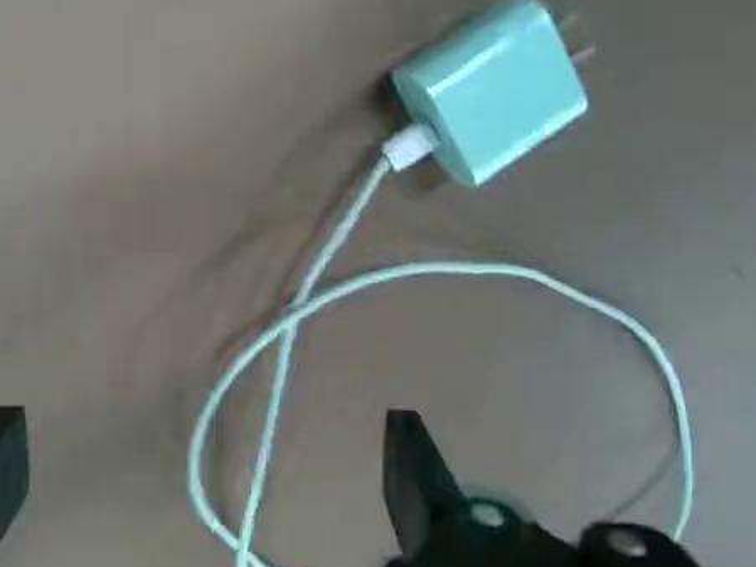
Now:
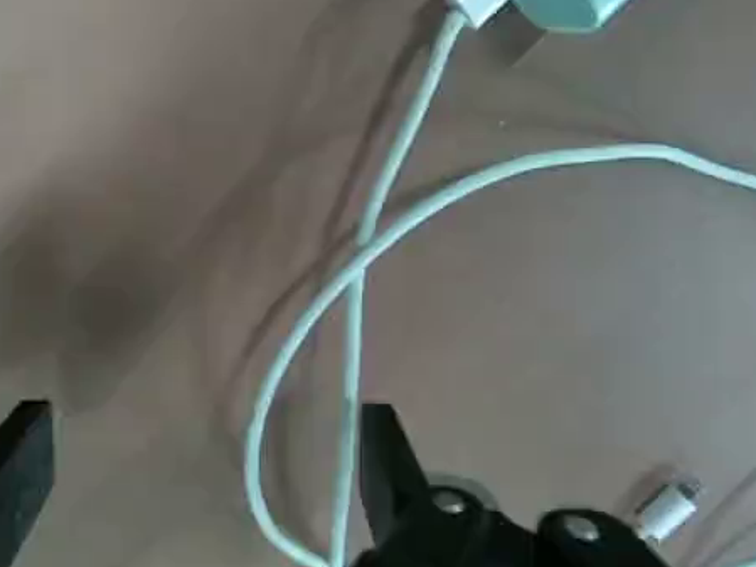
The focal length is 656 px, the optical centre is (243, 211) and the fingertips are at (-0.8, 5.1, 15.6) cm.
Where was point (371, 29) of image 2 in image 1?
[326, 157]
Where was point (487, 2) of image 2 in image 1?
[406, 156]
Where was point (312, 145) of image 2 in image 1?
[273, 226]
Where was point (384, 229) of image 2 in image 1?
[317, 295]
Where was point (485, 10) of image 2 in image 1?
[404, 161]
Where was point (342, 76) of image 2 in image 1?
[301, 186]
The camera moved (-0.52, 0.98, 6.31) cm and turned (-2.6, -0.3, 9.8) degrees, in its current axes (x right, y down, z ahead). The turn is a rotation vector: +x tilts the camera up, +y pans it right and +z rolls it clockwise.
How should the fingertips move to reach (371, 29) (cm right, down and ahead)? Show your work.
Match in image 1: (326, 157)
Lens distortion: small
With the camera's turn undone = (326, 157) rotated by (2.6, 0.3, -9.8) degrees = (317, 113)
Disparity in y = 113 - 29 = 84 px
Pixels from centre = 113 - 211 = -98 px
Depth = (focal length · move down - pixels from centre · move ahead) / disparity = (656 · 0.98 - (-98) · 6.31) / 84 = (642.88 - (-618.38)) / 84 = 1261.26 / 84 = 15.0 cm
Right of the camera = (x - centre x) · depth / focal length = (371 - 243) · 15.0 / 656 = 2.9 cm
Down from the camera = (y - centre y) · depth / focal length = (29 - 211) · 15.0 / 656 = -4.2 cm
Offset = (right, down, depth) - fingertips = (2.9, -4.2, 15.0) - (-0.8, 5.1, 15.6) = (3.7, -9.3, -0.6) cm
Between the fingers? no
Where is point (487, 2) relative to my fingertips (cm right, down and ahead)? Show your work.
Match in image 1: (406, 156)
Lens distortion: small
With the camera's turn undone = (406, 156) rotated by (2.6, 0.3, -9.8) degrees = (396, 98)
Disparity in y = 98 - 2 = 96 px
Pixels from centre = 98 - 211 = -113 px
Depth = (focal length · move down - pixels from centre · move ahead) / disparity = (656 · 0.98 - (-113) · 6.31) / 96 = (642.88 - (-713.03)) / 96 = 1355.91 / 96 = 14.1 cm
Right of the camera = (x - centre x) · depth / focal length = (487 - 243) · 14.1 / 656 = 5.2 cm
Down from the camera = (y - centre y) · depth / focal length = (2 - 211) · 14.1 / 656 = -4.5 cm
Offset = (right, down, depth) - fingertips = (5.2, -4.5, 14.1) - (-0.8, 5.1, 15.6) = (6.0, -9.6, -1.5) cm
Between the fingers? no
